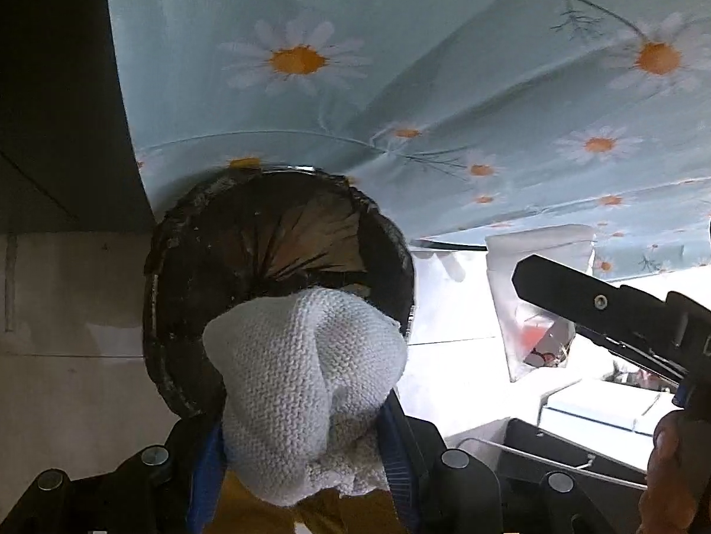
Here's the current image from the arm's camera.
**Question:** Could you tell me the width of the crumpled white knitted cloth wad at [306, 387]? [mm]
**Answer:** 51 mm.

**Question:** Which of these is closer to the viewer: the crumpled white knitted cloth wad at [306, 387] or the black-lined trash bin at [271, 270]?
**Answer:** The crumpled white knitted cloth wad.

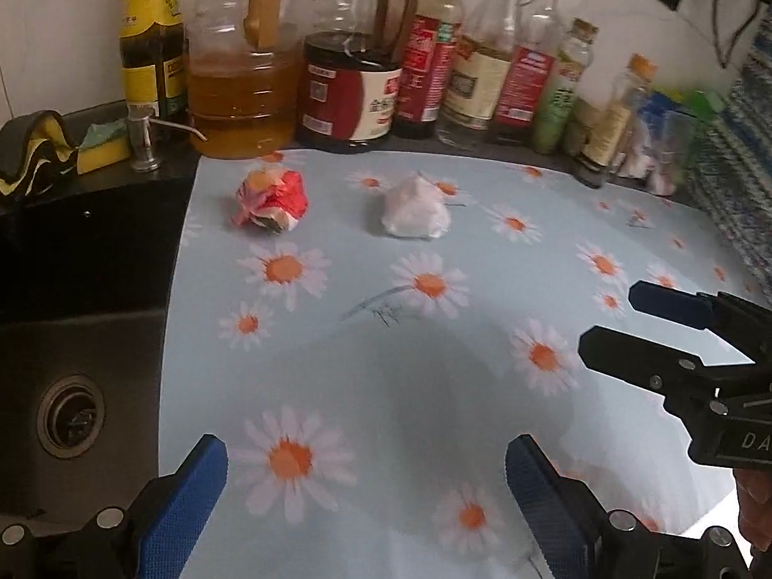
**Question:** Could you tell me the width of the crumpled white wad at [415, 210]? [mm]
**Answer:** 51 mm.

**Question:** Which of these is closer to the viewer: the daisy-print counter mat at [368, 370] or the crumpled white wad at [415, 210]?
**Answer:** The daisy-print counter mat.

